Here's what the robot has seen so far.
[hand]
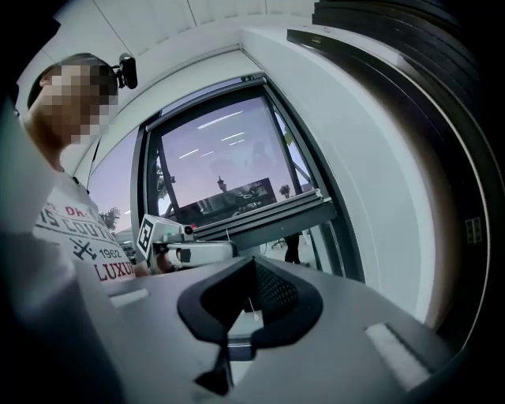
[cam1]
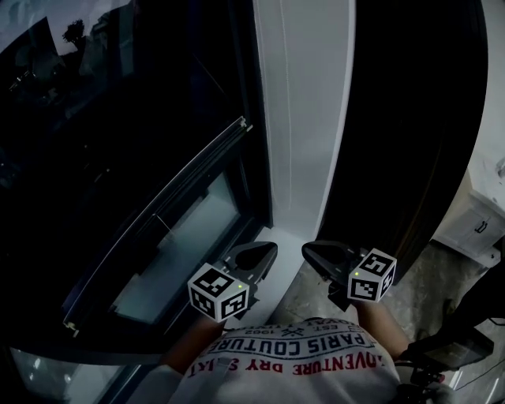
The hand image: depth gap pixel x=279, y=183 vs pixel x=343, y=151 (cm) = 18.4
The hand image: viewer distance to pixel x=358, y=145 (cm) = 25.2
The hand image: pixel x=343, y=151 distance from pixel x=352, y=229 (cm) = 27.3
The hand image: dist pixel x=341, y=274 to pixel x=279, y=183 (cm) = 54.5
